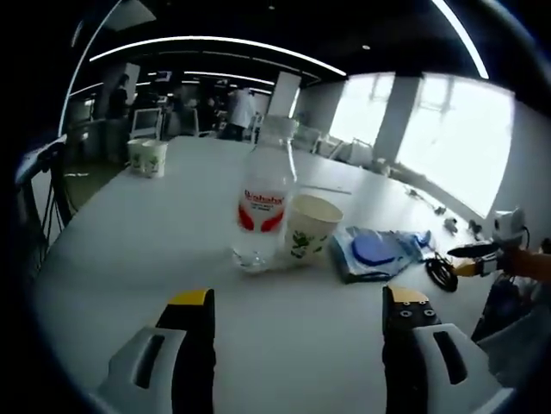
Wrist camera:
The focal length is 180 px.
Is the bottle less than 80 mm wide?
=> Yes
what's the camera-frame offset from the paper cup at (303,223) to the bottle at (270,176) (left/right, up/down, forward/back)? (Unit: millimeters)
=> 32 mm left, 45 mm up and 51 mm back
